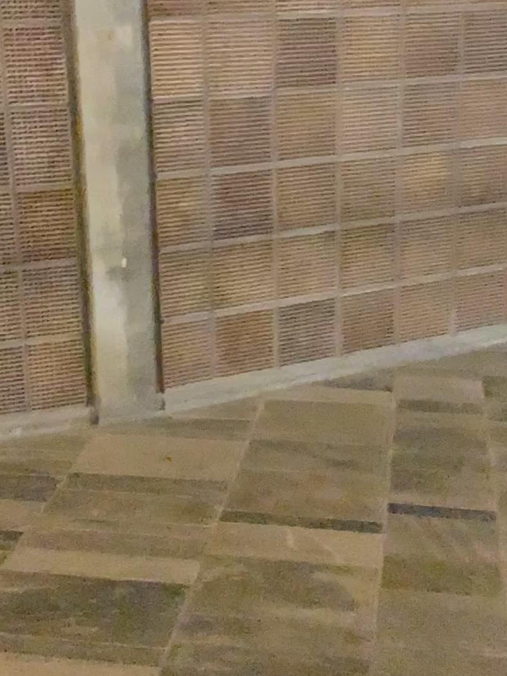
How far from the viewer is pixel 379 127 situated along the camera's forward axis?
3.65 meters

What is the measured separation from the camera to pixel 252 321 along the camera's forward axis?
3.68 metres

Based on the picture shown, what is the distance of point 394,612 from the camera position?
97.9 inches

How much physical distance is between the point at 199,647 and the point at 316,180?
5.83 ft

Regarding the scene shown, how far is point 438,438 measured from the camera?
11.0ft

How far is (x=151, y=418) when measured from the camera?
3.54 m

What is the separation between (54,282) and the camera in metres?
3.33

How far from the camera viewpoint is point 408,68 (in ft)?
11.9

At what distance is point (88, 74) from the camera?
123 inches

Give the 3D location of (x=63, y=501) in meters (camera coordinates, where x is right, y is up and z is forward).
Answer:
(-0.54, -0.46, 3.01)

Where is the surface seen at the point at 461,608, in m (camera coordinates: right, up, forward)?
(0.49, -0.63, 2.50)

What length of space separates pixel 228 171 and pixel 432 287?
1.00 metres

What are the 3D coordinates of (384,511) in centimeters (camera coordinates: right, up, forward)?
(36, -47, 292)

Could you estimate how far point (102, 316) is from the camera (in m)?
3.41

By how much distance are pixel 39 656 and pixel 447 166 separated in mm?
2312
